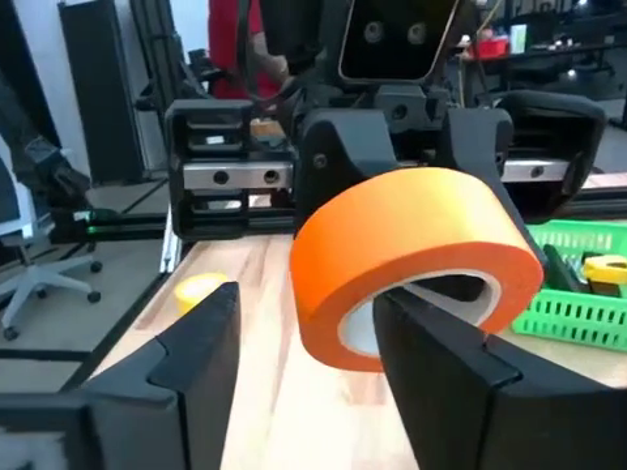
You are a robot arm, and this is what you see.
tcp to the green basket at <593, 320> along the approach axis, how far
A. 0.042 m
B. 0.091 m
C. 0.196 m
C. 0.196 m
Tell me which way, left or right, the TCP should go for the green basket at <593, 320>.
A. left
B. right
B. right
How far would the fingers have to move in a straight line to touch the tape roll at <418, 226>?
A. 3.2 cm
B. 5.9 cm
A. 3.2 cm
